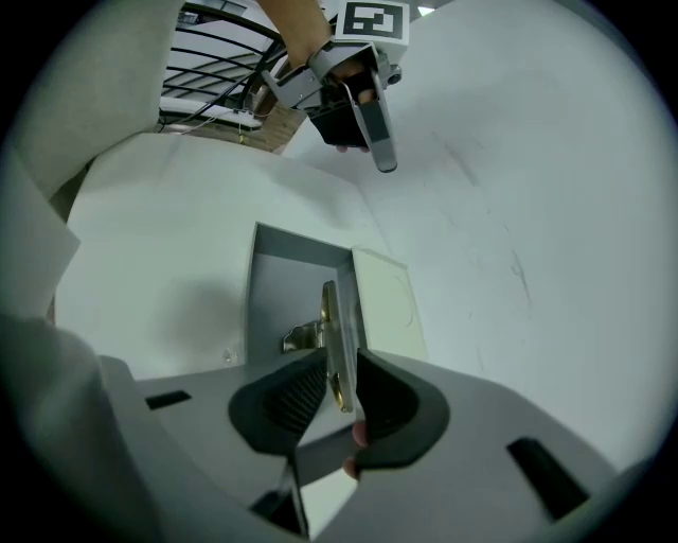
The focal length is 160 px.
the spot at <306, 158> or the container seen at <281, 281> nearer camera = The container seen at <281, 281>.
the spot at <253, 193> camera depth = 21.8 cm.
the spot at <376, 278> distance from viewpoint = 21.9 cm.
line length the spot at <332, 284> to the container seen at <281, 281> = 7.7 cm.
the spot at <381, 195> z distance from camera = 45.4 cm.
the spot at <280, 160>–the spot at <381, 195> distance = 30.4 cm.
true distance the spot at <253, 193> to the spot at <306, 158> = 59.1 cm.
